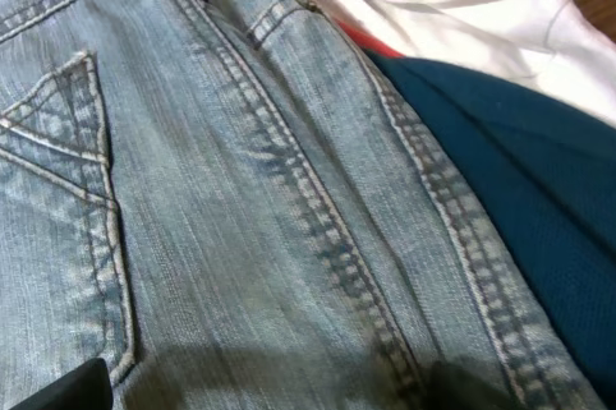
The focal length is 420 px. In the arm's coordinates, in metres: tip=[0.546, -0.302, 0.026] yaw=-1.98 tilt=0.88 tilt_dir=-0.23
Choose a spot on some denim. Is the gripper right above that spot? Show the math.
Denim: at (177, 203)
Going straight down, the gripper lands at: (282, 381)
Error right in the image ≈ -0.030 m
Error up in the image ≈ 0.049 m
Image right, in the arm's axes = (cos(yaw), sin(yaw)) = (cos(-1.98), sin(-1.98)) = (-0.398, -0.917)
Image up, in the arm's axes = (-sin(yaw), cos(yaw)) = (0.917, -0.398)
Move = error right * image right + error up * image up = -0.030 * (-0.398, -0.917) + 0.049 * (0.917, -0.398) = (0.057, 0.008) m
New position = tip + move = (0.546, -0.302) + (0.057, 0.008) = (0.603, -0.294) m
Distance to move = sqrt(0.057^2 + 0.008^2) = 0.058 m
Lined up (within 0.02 m)? 0.058 >= 0.02, so no
